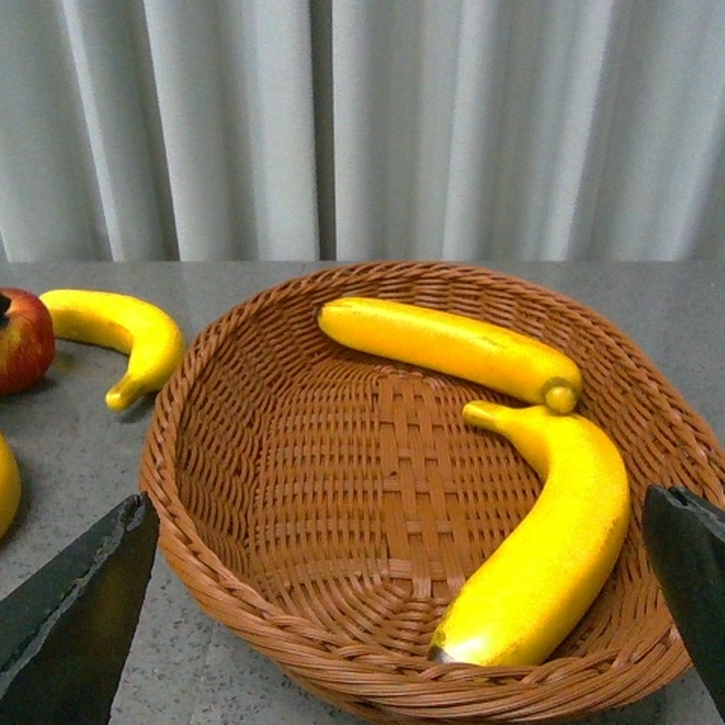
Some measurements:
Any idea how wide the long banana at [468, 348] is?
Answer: 3.9 centimeters
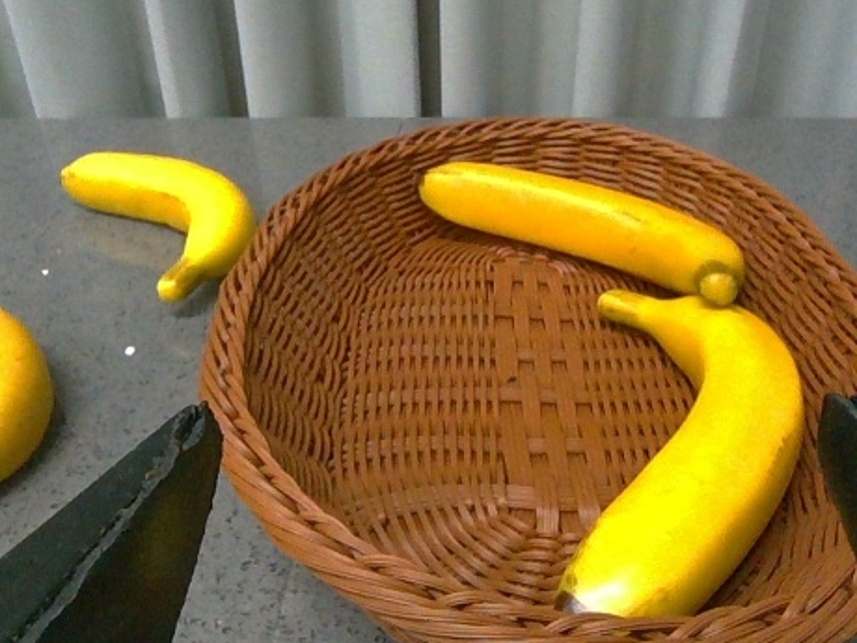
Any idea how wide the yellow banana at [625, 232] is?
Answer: 3.9 centimeters
